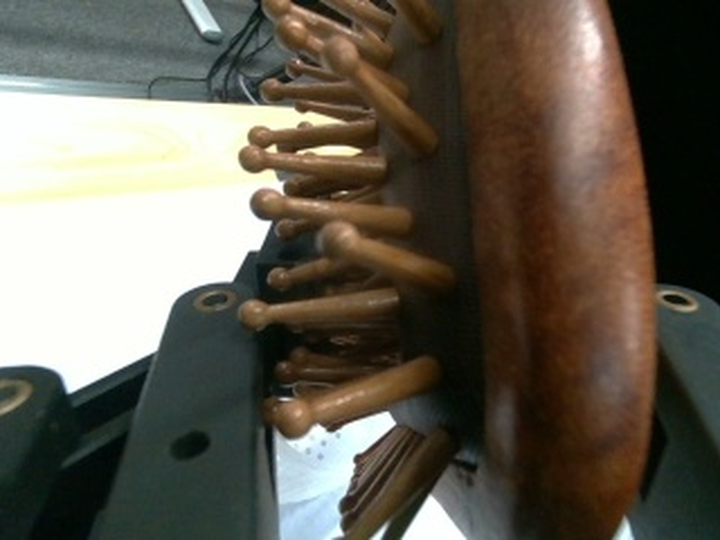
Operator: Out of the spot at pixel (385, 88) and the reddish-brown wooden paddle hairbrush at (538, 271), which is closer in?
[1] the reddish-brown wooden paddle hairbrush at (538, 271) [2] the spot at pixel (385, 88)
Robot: [1]
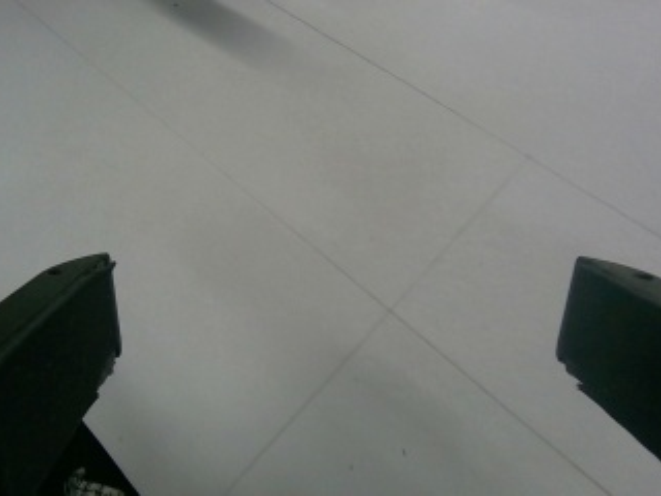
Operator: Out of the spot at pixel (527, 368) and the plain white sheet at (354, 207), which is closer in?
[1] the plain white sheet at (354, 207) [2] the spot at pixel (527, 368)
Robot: [2]
